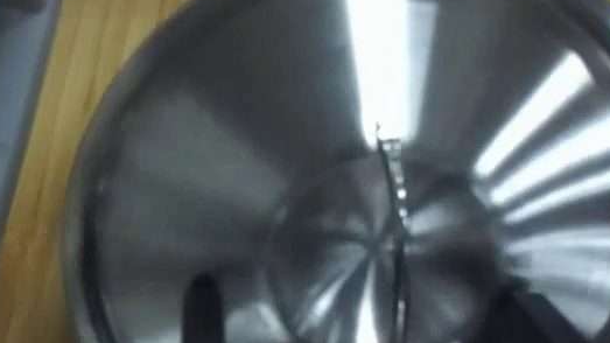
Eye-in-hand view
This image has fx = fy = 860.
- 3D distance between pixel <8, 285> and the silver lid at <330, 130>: 4.5 in
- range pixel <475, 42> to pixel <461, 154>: 0.8 in
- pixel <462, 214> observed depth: 6.5 in
